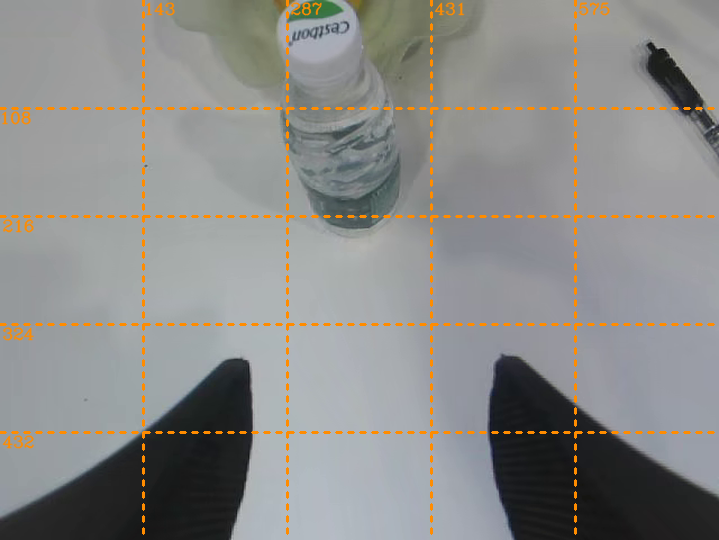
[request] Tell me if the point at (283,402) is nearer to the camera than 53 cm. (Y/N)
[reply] Y
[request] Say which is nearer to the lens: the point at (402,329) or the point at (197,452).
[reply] The point at (197,452)
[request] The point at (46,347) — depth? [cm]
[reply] 36.6 cm
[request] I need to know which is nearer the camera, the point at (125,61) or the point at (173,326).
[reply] The point at (173,326)
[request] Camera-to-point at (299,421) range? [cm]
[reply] 34.0 cm
